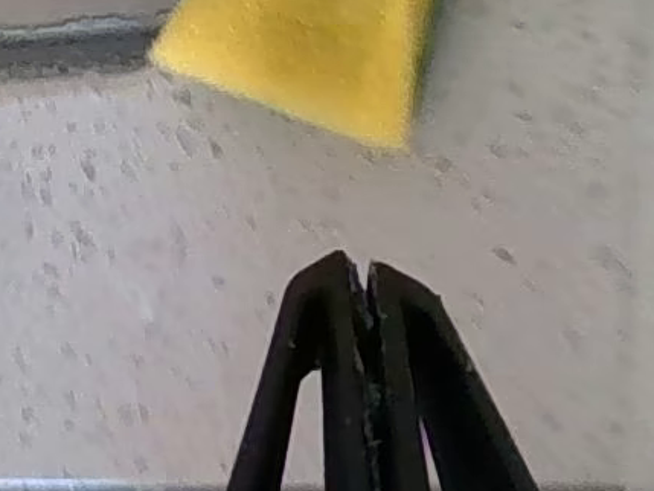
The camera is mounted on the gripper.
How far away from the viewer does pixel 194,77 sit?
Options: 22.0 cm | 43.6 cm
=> 22.0 cm
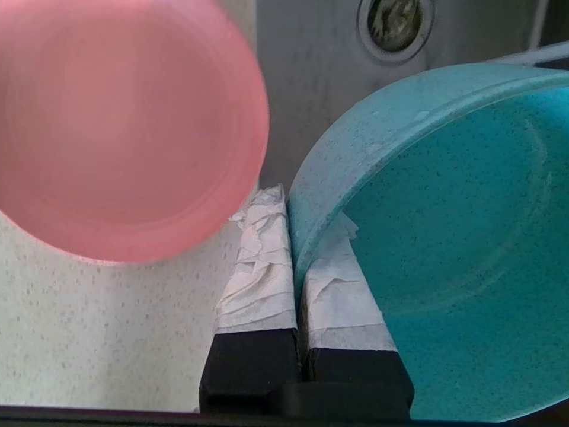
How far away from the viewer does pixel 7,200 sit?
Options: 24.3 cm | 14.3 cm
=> 24.3 cm
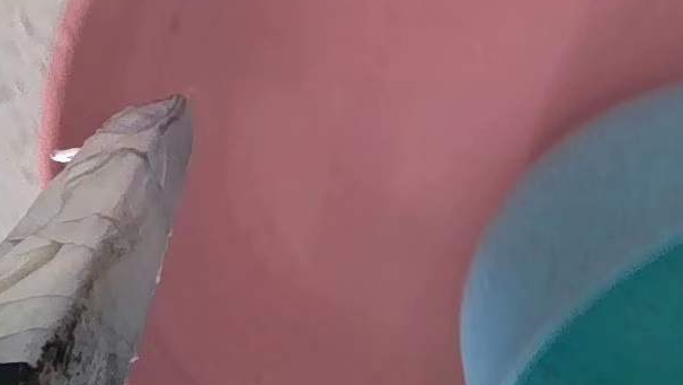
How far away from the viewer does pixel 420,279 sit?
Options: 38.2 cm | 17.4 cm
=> 17.4 cm
